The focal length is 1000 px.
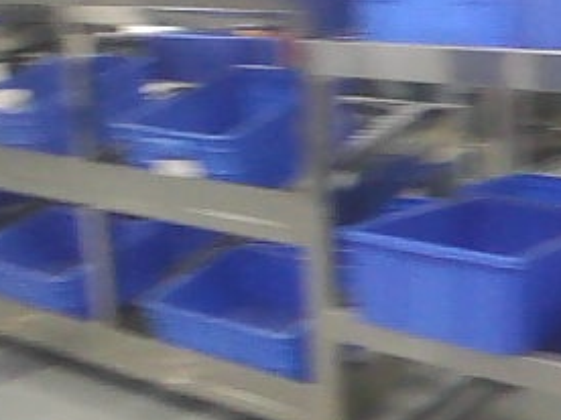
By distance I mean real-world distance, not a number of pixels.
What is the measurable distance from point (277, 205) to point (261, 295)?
1.769 ft

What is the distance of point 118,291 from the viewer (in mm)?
2406

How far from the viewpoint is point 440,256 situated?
63.10 inches

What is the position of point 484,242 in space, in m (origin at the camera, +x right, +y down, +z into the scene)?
(0.410, 0.064, 1.992)

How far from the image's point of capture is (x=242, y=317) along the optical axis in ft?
7.642

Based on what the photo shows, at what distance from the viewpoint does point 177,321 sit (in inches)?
87.28

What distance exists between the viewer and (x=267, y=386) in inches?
81.47

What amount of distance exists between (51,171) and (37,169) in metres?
0.059

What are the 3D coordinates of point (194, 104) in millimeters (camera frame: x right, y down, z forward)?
(-186, -230, 2235)

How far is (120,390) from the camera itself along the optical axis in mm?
2513

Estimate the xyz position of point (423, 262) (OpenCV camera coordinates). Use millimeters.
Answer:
(234, 86, 1624)

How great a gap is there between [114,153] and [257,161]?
1.467 ft

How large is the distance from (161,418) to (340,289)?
76.2 centimetres

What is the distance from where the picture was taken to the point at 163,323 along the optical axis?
225.3 cm

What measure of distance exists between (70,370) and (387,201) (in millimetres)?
1073

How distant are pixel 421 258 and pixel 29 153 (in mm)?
1117

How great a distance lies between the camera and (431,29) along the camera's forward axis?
1547 mm

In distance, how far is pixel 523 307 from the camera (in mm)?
1528
